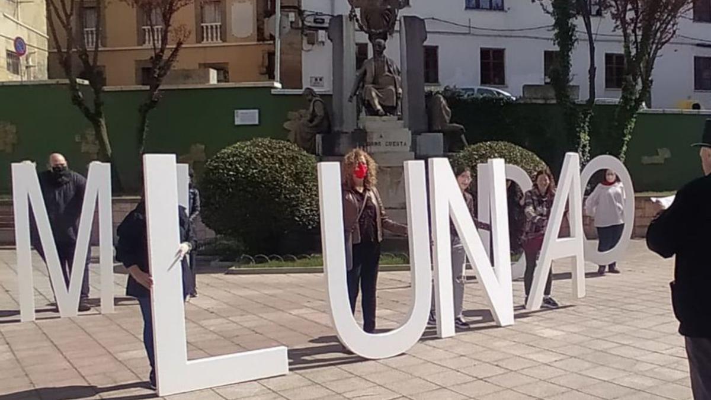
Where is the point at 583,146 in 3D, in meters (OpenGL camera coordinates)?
(5.88, 1.39, -20.77)

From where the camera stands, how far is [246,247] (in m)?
14.0

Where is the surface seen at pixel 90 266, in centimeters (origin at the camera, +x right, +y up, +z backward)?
(-449, -114, -1367)

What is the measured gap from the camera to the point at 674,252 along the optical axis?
421cm

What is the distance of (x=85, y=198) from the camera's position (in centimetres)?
924

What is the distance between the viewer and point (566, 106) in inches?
814

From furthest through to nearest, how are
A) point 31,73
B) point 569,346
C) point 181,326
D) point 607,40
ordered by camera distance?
point 607,40
point 31,73
point 569,346
point 181,326

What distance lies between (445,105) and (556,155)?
5.54 m

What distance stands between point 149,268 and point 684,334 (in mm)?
3907

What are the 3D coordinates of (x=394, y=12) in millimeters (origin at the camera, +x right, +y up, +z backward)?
(841, 4056, -17438)

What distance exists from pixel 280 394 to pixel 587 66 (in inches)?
1275

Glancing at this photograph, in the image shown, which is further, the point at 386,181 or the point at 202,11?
the point at 202,11

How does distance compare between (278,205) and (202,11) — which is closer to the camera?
(278,205)

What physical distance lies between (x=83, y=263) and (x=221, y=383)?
3532mm

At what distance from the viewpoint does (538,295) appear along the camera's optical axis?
9.22 m

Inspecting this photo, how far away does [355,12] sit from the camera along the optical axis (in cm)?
1761

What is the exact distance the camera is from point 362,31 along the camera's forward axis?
58.0 ft

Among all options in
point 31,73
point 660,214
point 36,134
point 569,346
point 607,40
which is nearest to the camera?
point 660,214

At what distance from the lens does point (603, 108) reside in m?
22.6

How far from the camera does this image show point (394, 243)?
14.8 m

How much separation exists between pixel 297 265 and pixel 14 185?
4.86m

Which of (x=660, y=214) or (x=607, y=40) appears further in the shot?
(x=607, y=40)

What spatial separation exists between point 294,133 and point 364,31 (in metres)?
2.86
